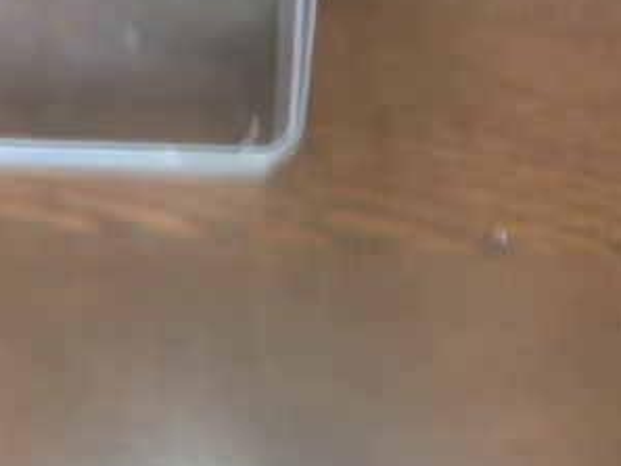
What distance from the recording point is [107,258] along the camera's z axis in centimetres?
38.6

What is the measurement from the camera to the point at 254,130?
1.316 feet

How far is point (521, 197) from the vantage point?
0.41 metres

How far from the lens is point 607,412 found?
1.304 feet

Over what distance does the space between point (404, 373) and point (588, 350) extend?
0.11m

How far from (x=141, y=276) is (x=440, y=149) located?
190 millimetres

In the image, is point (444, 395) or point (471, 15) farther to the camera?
point (471, 15)

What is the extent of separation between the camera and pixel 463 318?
0.40m

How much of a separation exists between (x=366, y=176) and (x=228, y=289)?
0.342ft

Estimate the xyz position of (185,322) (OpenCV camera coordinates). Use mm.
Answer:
(-72, 51, 385)

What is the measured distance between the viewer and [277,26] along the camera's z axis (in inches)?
16.12

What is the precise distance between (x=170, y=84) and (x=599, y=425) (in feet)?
1.06

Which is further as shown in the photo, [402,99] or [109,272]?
[402,99]

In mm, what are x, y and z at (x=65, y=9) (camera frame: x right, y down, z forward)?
(-143, -131, 401)

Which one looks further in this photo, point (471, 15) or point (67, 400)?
point (471, 15)

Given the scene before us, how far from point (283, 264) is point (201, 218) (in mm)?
54

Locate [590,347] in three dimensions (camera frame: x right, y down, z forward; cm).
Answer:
(16.6, 6.9, 40.1)

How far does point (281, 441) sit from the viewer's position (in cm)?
38.1

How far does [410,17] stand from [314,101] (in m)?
0.08

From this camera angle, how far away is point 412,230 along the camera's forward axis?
0.40m

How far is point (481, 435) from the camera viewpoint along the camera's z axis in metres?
0.39
